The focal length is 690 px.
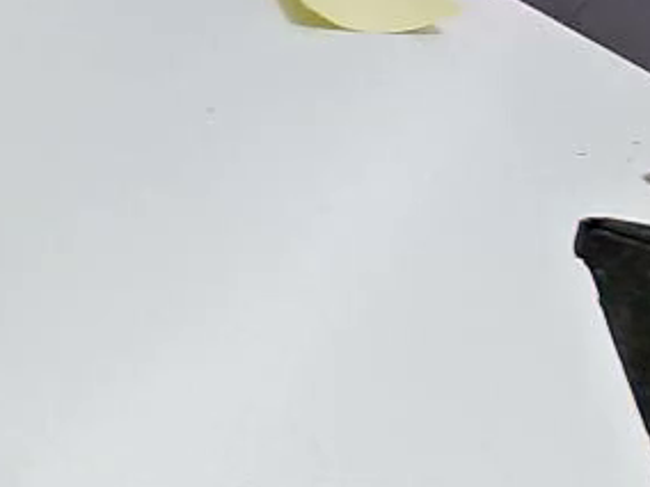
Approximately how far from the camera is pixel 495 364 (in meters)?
0.209

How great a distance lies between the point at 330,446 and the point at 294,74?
162mm

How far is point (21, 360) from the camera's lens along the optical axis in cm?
16.0

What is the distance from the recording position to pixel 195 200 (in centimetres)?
21.4

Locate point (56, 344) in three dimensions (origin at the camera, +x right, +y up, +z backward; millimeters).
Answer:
(-65, -24, -166)

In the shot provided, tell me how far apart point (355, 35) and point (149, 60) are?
106 mm

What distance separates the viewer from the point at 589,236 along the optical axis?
3.86 inches

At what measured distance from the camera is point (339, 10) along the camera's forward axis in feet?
1.065

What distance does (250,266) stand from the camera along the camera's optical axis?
0.203 metres

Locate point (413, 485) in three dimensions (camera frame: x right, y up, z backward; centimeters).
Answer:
(2.1, -6.0, -17.3)

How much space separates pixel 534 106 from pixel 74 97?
20.8 cm

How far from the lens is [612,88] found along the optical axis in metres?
0.365

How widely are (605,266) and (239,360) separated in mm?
108

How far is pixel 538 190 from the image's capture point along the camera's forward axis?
28.0 centimetres

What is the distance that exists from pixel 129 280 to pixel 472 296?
0.356 feet

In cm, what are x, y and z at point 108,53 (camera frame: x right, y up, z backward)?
(-8.0, 7.0, -24.9)

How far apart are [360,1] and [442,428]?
0.745ft

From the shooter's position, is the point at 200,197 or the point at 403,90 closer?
the point at 200,197

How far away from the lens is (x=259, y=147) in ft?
0.792
